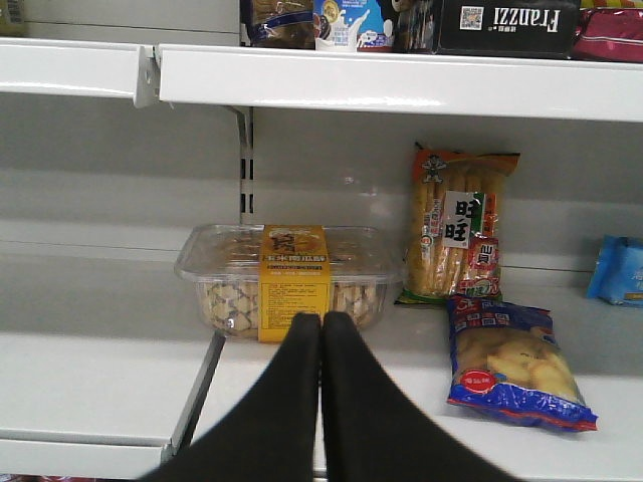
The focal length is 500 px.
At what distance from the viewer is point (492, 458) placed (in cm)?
39.9

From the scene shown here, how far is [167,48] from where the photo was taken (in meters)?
0.280

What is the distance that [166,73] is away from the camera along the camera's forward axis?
27.4 centimetres

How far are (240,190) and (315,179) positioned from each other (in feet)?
0.354

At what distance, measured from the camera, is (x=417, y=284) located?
63.9 cm

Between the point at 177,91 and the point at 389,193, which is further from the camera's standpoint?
the point at 389,193

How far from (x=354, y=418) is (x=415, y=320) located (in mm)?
547

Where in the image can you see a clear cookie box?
(226, 276)

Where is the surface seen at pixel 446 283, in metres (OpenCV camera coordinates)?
(0.158, 0.074, 0.632)

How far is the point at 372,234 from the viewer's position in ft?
2.060

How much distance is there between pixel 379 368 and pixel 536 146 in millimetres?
648

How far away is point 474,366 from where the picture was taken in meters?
0.461

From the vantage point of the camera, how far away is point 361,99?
10.89 inches

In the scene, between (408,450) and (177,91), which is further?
(177,91)

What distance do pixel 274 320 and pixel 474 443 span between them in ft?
0.727

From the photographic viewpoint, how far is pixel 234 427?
7.0 cm

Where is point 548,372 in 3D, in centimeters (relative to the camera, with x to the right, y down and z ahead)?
(20.5, 13.3, 45.4)

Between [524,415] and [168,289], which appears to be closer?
[524,415]
